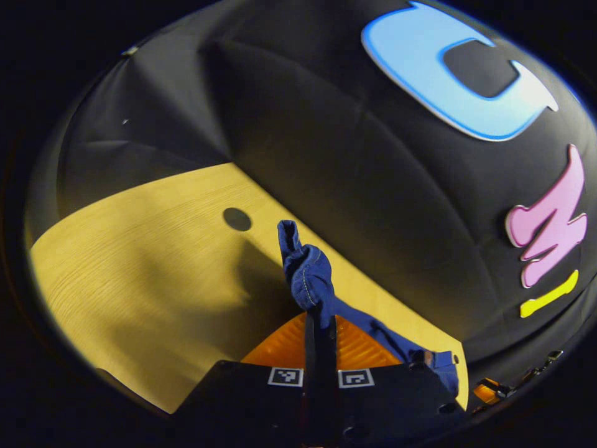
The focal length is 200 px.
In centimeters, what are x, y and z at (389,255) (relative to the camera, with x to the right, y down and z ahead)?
(15.8, 6.3, 31.7)

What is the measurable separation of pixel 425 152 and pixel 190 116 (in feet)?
1.233

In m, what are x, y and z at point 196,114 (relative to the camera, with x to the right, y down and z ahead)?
(-0.190, -0.218, 0.270)

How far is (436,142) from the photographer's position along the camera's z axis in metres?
0.169

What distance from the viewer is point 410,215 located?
0.819 feet

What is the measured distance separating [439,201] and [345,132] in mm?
161

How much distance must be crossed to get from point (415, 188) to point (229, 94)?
32.4cm

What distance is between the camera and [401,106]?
0.163m

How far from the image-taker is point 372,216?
28.3 cm

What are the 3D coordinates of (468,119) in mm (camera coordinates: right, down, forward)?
(179, -134, 127)

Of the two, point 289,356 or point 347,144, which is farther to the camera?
point 347,144

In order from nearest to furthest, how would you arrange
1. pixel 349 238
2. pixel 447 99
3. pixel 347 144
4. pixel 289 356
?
pixel 289 356 → pixel 447 99 → pixel 347 144 → pixel 349 238

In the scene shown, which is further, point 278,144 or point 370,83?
point 278,144

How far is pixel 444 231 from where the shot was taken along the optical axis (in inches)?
9.20

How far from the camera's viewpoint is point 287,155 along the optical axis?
0.283 m

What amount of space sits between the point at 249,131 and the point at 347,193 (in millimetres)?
192

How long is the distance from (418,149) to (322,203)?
17.4 centimetres

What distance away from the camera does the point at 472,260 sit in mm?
234

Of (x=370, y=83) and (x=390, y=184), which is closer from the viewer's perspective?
(x=370, y=83)

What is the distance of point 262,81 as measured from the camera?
0.208m

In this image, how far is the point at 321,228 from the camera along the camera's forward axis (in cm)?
35.5

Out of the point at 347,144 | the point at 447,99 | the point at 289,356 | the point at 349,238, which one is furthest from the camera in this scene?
the point at 349,238

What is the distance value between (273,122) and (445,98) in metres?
0.228
